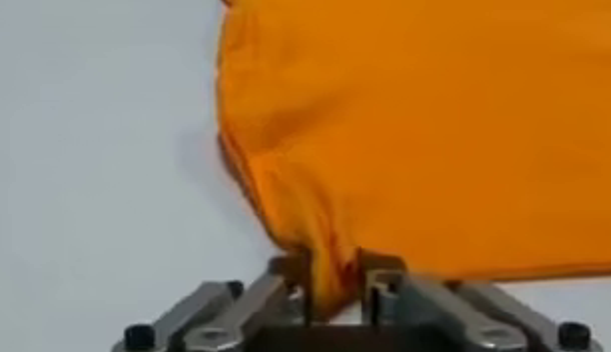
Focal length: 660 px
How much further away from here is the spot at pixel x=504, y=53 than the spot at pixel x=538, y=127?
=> 6.5 centimetres.
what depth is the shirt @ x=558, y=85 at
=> 35.5 centimetres.
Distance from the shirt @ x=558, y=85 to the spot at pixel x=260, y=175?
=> 18.8 centimetres.
